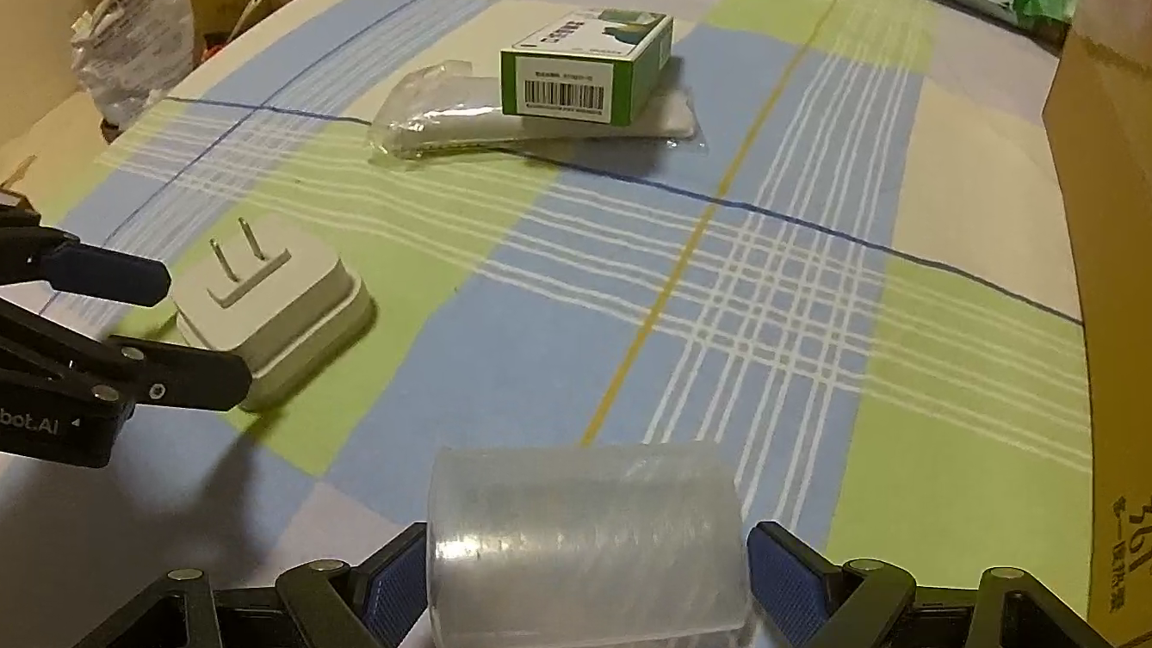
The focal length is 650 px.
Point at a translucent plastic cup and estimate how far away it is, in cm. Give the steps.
Pixel: (591, 532)
Edge pixels: (426, 553), (744, 540)
Size in pixels = √((744 - 426)² + (553 - 540)²) = 318 px
Actual size ≈ 6.0 cm
Depth = focal length × actual size / size in pixels = 650 × 6.0 / 318 = 12.3 cm
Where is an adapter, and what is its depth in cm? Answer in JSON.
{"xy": [289, 308], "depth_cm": 19.2}
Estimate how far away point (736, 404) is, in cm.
19.5
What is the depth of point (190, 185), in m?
0.291
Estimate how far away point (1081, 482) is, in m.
0.168
